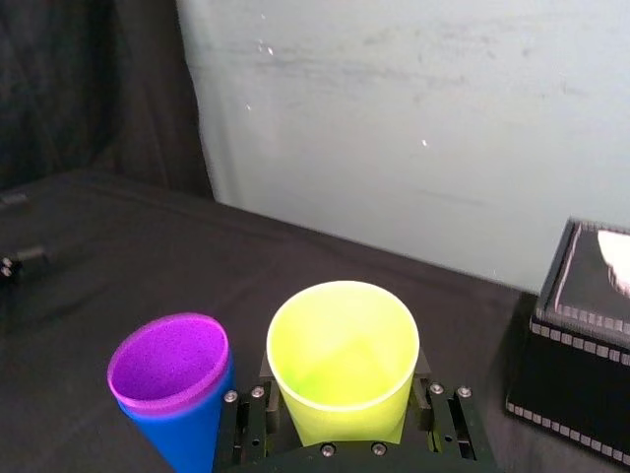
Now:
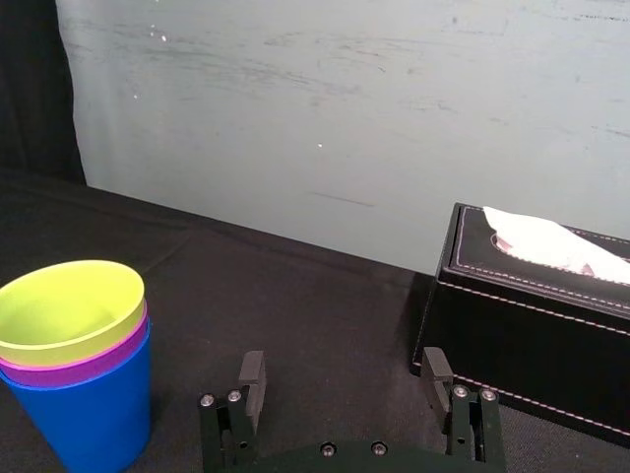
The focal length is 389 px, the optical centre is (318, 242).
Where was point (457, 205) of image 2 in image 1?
[570, 221]
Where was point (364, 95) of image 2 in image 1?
[472, 85]
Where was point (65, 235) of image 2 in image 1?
[186, 249]
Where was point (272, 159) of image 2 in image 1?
[375, 159]
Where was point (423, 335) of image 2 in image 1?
[516, 379]
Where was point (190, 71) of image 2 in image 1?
[294, 79]
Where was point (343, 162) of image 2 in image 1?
[449, 159]
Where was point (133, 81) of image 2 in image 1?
[246, 94]
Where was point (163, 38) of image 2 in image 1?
[270, 51]
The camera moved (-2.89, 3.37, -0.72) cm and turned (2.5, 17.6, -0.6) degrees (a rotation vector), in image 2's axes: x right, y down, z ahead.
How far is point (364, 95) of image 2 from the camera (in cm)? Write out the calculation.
Same point in image 1: (472, 85)
Lens distortion: small
Corrected for the turn = (472, 85) rotated by (-2.5, -17.6, 0.6) degrees = (345, 115)
Parallax in y = 115 − 95 = 20 px
Pixels from centre = 115 − 242 = -127 px
Depth = (focal length × move down − pixels from centre × move ahead) / parallax = (389 × 3.37 − (-127) × (-0.72)) / 20 = (1310.93 − 91.44) / 20 = 1219.49 / 20 = 61.0 cm
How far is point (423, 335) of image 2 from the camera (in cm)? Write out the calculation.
Same point in image 1: (516, 379)
Lens distortion: small
Corrected for the turn = (516, 379) rotated by (-2.5, -17.6, 0.6) degrees = (383, 385)
Parallax in y = 385 − 335 = 50 px
Pixels from centre = 385 − 242 = 143 px
Depth = (focal length × move down − pixels from centre × move ahead) / parallax = (389 × 3.37 − 143 × (-0.72)) / 50 = (1310.93 − (-102.96)) / 50 = 1413.89 / 50 = 28.3 cm
